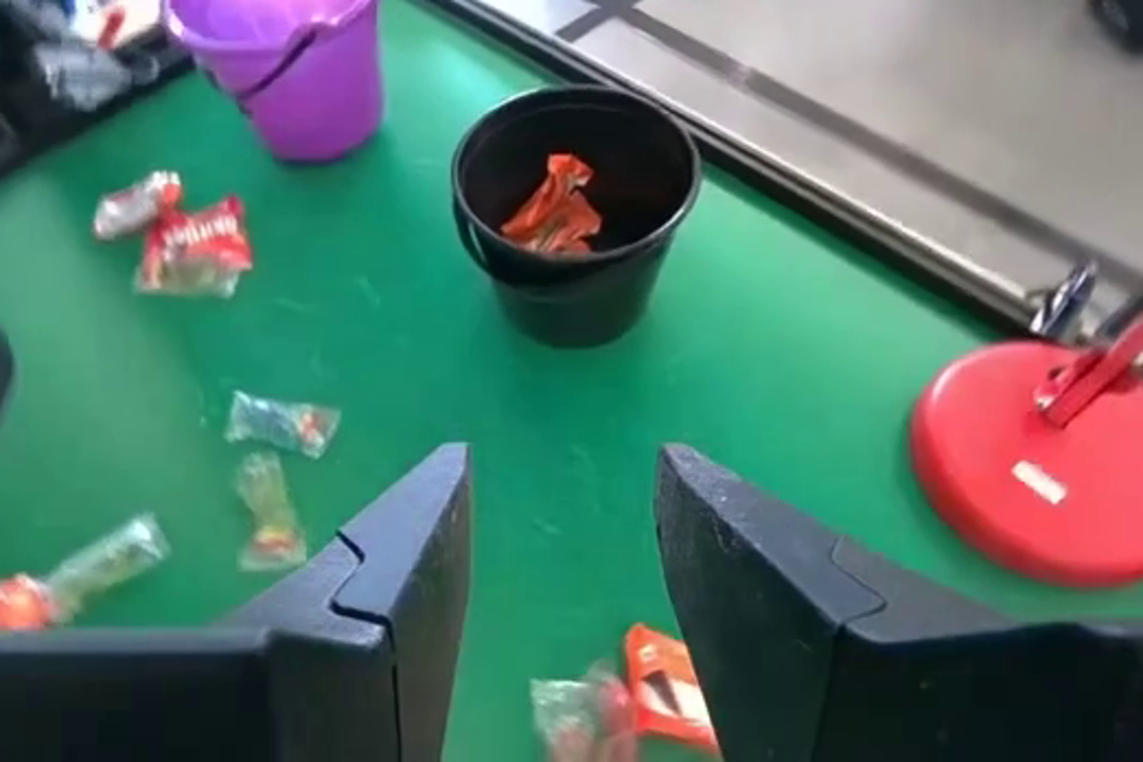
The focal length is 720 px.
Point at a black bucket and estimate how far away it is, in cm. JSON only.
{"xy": [572, 298], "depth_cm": 41.7}
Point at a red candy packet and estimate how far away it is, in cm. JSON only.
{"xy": [671, 706], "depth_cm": 35.4}
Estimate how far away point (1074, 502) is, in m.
0.382
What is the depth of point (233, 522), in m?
0.441
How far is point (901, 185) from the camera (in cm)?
164.7
